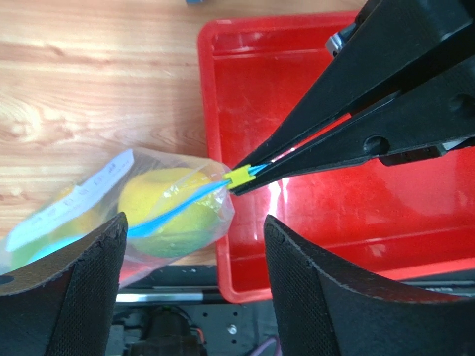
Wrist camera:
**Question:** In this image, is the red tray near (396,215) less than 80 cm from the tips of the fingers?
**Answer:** yes

